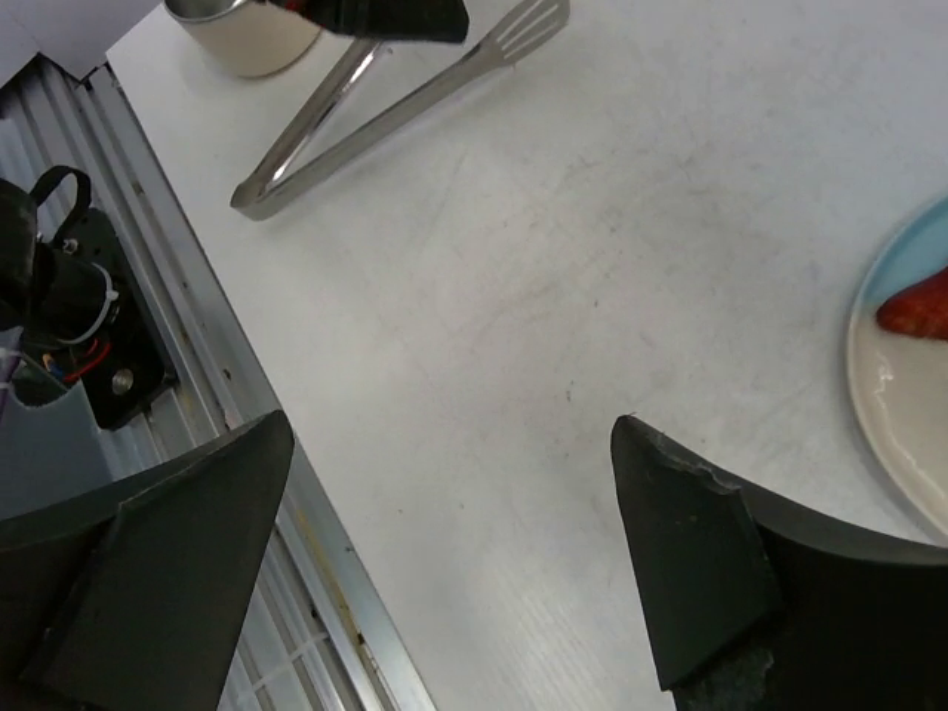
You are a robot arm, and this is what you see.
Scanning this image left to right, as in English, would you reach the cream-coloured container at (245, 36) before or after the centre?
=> before
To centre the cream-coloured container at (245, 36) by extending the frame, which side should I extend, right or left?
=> left
